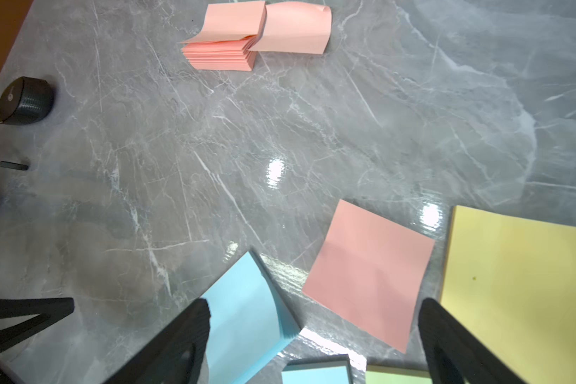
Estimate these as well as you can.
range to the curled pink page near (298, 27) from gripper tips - 25.1 centimeters
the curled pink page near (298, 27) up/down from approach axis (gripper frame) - up by 10.7 centimeters
